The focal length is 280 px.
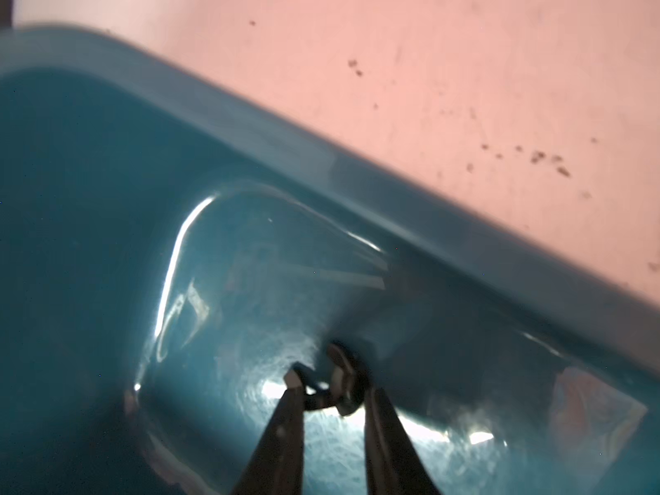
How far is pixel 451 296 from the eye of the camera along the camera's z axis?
0.092 m

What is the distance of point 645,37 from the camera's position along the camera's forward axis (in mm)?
74

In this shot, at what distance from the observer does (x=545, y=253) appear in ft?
0.277

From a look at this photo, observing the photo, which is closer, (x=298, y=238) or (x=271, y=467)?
(x=271, y=467)

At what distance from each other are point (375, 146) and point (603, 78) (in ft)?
0.222

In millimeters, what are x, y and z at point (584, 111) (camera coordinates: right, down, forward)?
(76, -38, 79)

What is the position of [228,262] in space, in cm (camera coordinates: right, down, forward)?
(-4.1, 0.6, 11.5)

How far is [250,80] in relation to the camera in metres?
0.108

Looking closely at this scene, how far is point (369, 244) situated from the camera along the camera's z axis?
97 mm

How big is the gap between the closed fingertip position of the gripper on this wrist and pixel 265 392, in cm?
4.0

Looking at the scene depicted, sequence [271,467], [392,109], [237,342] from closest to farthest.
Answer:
[271,467] → [392,109] → [237,342]

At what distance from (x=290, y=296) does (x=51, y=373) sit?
0.310 ft

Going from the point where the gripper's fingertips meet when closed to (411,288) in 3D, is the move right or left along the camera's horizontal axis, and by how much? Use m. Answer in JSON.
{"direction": "right", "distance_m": 0.024}

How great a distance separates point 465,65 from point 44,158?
0.120 meters

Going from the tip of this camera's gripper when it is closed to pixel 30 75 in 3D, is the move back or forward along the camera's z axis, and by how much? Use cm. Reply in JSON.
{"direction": "back", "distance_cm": 3.8}

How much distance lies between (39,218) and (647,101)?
174 millimetres

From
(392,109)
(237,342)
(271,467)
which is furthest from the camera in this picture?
(237,342)

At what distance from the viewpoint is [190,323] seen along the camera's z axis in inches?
4.94

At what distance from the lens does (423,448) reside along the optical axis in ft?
0.333

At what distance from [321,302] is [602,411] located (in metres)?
0.096

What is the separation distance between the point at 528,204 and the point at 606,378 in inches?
2.16

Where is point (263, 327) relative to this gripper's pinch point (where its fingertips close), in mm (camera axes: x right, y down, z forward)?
(-31, -20, 19)

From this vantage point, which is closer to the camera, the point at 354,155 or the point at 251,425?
the point at 354,155

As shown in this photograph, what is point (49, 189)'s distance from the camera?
76mm

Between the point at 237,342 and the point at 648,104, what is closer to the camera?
the point at 648,104

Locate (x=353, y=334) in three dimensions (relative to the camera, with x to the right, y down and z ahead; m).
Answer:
(0.009, 0.030, 0.104)

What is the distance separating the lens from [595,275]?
0.082m
